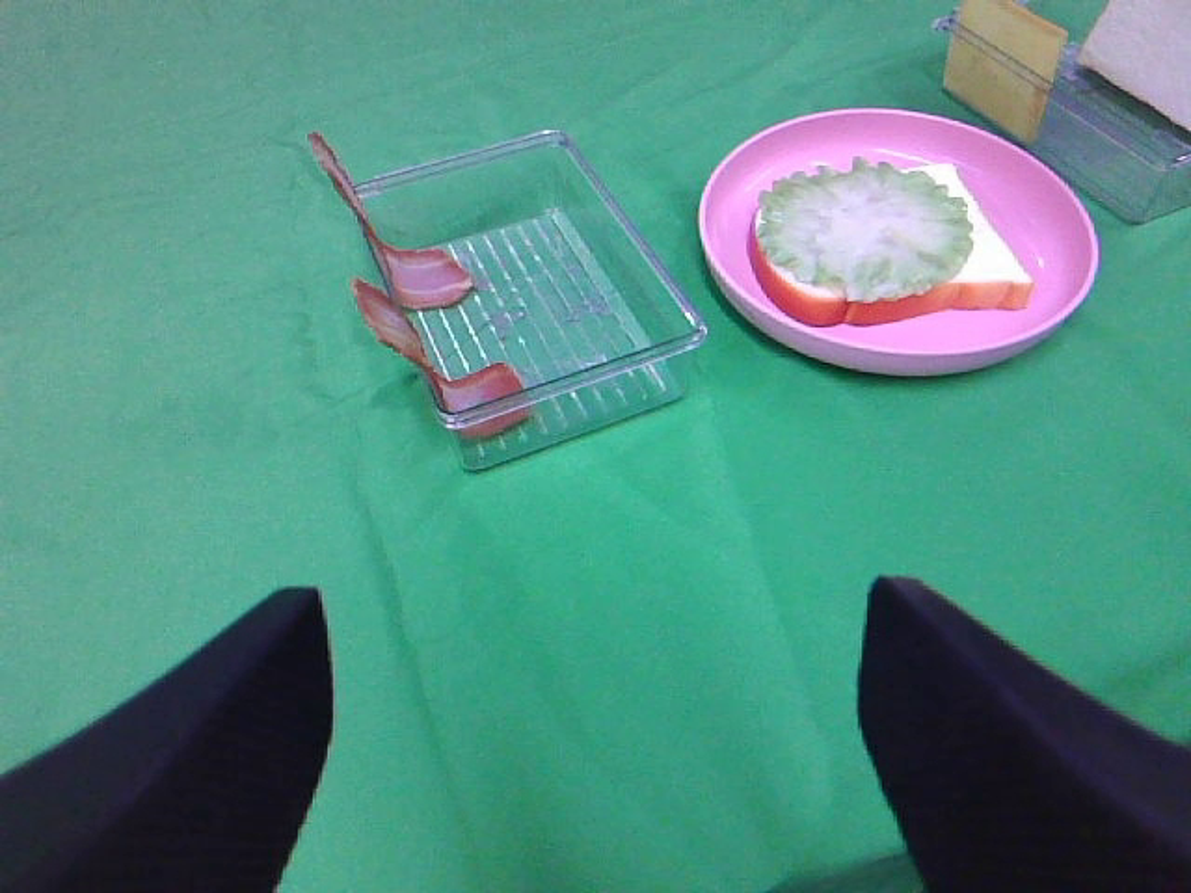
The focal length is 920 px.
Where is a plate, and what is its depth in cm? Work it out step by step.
Location: (1035, 213)
Endpoints: (702, 241), (1097, 241)
Size in pixels = 1097 − 702 = 395 px
Real size ≈ 20.6 cm
Depth = focal length × real size / size in pixels = 920 × 20.6 / 395 = 48.0 cm
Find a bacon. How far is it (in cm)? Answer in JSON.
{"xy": [428, 279], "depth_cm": 52.9}
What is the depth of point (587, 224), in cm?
53.7
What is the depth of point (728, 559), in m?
0.41
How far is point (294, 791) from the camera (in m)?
0.11
